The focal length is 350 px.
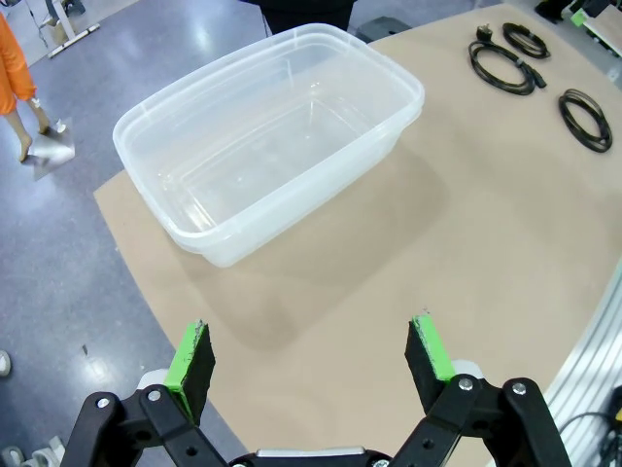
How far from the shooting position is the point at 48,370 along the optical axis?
3.690 feet

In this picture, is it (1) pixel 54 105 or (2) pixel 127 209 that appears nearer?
(2) pixel 127 209

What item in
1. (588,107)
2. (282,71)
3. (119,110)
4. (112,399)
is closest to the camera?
(112,399)

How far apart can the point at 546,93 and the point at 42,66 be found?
3161mm

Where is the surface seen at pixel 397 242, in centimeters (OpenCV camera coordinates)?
(10.6, 0.4, 42.2)

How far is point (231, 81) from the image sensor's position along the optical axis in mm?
451

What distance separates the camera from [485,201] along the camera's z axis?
1.491ft

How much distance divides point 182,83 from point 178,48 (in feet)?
6.513

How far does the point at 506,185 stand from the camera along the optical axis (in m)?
0.469

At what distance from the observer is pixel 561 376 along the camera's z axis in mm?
486

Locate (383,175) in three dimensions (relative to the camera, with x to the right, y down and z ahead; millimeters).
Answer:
(99, -86, 465)

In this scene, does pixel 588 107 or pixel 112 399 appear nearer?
pixel 112 399

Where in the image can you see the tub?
(293,219)

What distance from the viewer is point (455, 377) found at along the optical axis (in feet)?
0.309

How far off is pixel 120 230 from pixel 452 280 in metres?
0.428

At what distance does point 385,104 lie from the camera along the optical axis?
436 millimetres

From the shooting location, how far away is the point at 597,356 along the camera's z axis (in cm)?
49.6

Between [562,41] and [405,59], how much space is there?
0.616 m
